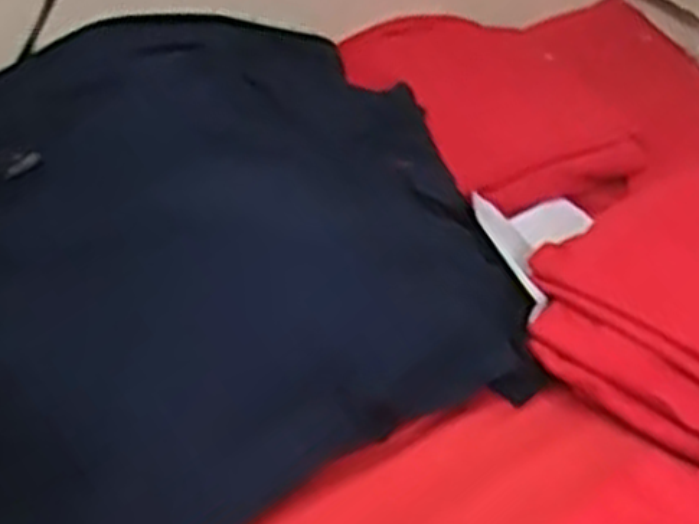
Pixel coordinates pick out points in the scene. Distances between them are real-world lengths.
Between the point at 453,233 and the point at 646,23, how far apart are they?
41.6 centimetres

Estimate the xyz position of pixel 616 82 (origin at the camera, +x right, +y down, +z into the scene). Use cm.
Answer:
(24.3, -16.3, 105.2)

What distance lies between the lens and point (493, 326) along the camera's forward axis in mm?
821

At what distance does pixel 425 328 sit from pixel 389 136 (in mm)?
199

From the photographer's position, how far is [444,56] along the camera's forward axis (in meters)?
1.052

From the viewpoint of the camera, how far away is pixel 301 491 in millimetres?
742

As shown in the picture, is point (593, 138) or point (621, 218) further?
point (593, 138)

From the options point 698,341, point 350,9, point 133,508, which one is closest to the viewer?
point 133,508

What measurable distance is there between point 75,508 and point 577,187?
19.58 inches

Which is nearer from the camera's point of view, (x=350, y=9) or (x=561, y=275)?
(x=561, y=275)

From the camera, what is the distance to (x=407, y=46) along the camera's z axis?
3.459ft

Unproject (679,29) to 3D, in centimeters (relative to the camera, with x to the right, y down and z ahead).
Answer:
(32.4, -22.8, 113.2)

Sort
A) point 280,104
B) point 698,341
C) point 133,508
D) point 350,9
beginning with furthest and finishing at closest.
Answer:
point 350,9
point 280,104
point 698,341
point 133,508

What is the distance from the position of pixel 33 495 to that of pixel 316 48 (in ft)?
1.585

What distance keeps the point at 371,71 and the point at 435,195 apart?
15.7cm

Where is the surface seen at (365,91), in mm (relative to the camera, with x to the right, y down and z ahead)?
(14, -144, 976)

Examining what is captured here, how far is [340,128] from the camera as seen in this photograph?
3.040 ft

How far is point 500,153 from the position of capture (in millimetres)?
956

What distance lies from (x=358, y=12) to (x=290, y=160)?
29.6 cm

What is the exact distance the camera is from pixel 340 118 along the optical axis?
0.935m

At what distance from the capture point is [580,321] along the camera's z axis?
0.809 metres

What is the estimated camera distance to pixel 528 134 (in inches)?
38.33
